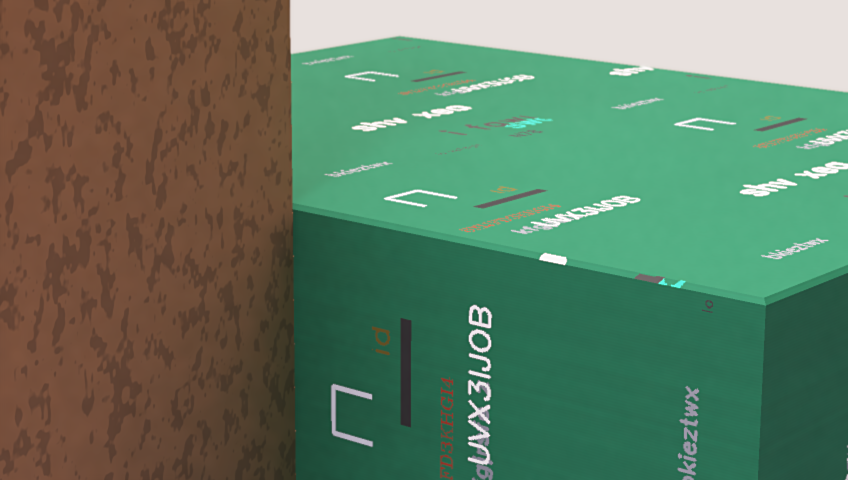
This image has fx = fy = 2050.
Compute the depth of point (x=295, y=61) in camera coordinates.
Its depth is about 480 millimetres.
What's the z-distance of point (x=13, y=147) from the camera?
247 millimetres from the camera.
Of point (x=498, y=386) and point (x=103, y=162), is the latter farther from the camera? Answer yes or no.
no
